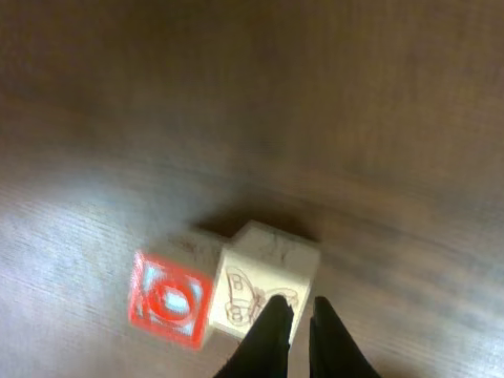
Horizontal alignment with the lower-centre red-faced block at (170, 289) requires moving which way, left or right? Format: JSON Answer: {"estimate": "left"}
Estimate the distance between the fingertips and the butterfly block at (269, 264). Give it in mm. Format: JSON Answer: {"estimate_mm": 24}
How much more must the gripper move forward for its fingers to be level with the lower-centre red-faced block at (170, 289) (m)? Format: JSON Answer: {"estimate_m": 0.02}
